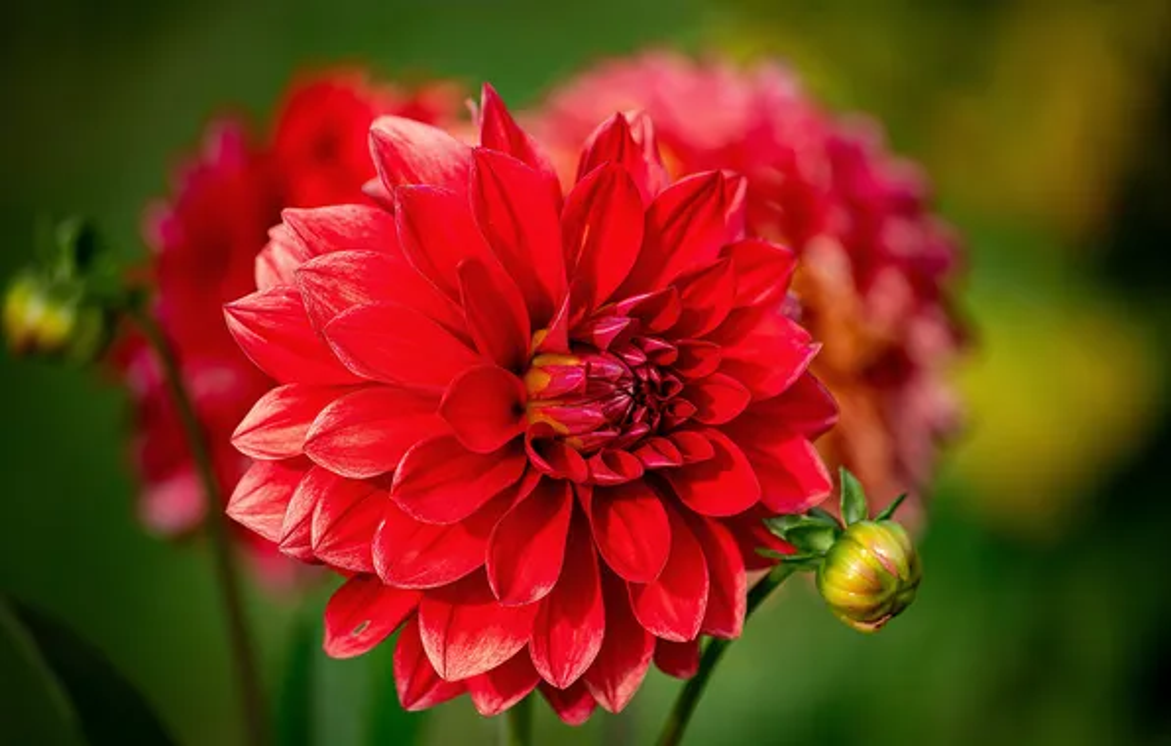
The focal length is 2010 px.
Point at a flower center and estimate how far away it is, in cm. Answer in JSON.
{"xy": [606, 395], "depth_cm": 36.5}
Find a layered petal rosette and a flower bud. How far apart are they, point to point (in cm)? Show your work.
Layered petal rosette: at (527, 413), depth ≈ 37.2 cm
Flower bud: at (869, 574), depth ≈ 35.2 cm
Offset in the image plane ≈ 6.7 cm
Depth offset = 37.2 − 35.2 = 2.0 cm
Distance = √(offset in the image plane² + depth offset²) = √(6.7² + 2.0²) = 7.0 cm
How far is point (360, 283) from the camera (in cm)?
35.7
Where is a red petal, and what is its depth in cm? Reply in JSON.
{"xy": [521, 228], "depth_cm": 36.7}
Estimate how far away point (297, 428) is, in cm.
36.0
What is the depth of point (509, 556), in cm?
35.7
